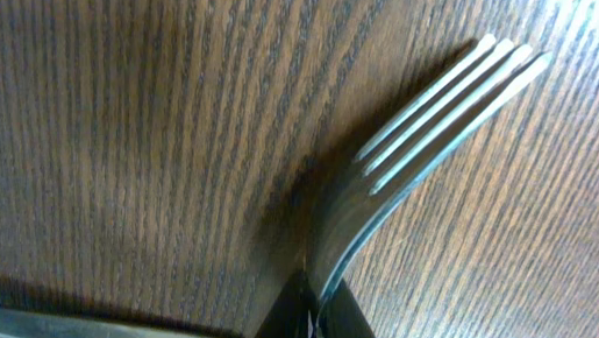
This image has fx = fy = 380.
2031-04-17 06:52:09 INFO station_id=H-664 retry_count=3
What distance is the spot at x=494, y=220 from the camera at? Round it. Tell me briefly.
About 0.09 m from the camera.
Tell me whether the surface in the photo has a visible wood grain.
Yes, the surface has a clear wood grain.
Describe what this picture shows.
A metal utensil with tines lies on a brown, wood-grained surface, with dark gripper tips at the bottom edge and part of another long, pale object at the lower left.
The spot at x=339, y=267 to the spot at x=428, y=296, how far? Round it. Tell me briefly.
About 0.03 m apart.
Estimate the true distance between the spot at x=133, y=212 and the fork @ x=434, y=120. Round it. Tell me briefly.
About 0.08 m, straight-line.
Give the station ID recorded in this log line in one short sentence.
The station ID is H-664.
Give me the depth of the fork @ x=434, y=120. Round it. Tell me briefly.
It's roughly 0.08 m from the lens.
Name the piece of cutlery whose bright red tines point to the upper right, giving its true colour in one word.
Silver
